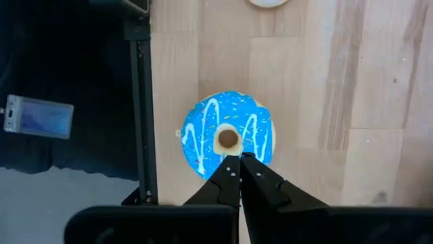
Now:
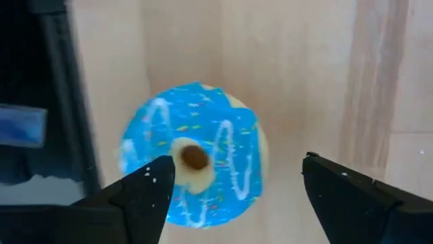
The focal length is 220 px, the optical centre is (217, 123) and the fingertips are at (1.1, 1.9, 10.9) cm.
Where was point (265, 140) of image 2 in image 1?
[274, 128]
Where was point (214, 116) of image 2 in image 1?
[246, 111]
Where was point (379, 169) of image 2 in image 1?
[343, 151]
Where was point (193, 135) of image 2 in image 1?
[233, 121]
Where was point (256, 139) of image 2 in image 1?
[270, 126]
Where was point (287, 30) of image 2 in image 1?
[289, 63]
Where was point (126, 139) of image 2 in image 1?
[188, 123]
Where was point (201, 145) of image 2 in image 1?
[236, 128]
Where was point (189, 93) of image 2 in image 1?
[231, 96]
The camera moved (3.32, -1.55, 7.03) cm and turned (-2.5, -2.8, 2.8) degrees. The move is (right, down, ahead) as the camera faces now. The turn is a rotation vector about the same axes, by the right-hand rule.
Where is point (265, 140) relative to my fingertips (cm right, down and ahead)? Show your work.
In image 1: (274, 128)
Lens distortion: small
Without the rotation = (274, 128) rotated by (2.5, 2.8, -2.8) degrees = (286, 115)
Parallax in y = 115 - 140 = -25 px
Pixels from centre = 115 - 123 = -8 px
Depth = (focal length * move down - pixels from centre * move ahead) / parallax = (220 * (-1.55) - (-8) * 7.03) / (-25) = (-341 - (-56.24)) / (-25) = -284.76 / (-25) = 11.4 cm
Right of the camera = (x - centre x) * depth / focal length = (265 - 217) * 11.4 / 220 = 2.5 cm
Down from the camera = (y - centre y) * depth / focal length = (140 - 123) * 11.4 / 220 = 0.9 cm
From the fingertips = (right, down, depth) - fingertips = (2.5, 0.9, 11.4) - (1.1, 1.9, 10.9) = (1.4, -1.0, 0.5) cm
Between the fingers? maybe
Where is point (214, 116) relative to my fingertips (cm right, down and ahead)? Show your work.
In image 1: (246, 111)
Lens distortion: small
Without the rotation = (246, 111) rotated by (2.5, 2.8, -2.8) degrees = (256, 100)
Parallax in x = 256 - 214 = 42 px
Pixels from centre = 256 - 217 = 39 px
Depth = (focal length * move right - pixels from centre * move ahead) / parallax = (220 * 3.32 - 39 * 7.03) / 42 = (730.4 - 274.17) / 42 = 456.23 / 42 = 10.9 cm
Right of the camera = (x - centre x) * depth / focal length = (214 - 217) * 10.9 / 220 = -0.1 cm
Down from the camera = (y - centre y) * depth / focal length = (116 - 123) * 10.9 / 220 = -0.3 cm
From the fingertips = (right, down, depth) - fingertips = (-0.1, -0.3, 10.9) - (1.1, 1.9, 10.9) = (-1.2, -2.2, 0.0) cm
Between the fingers? no
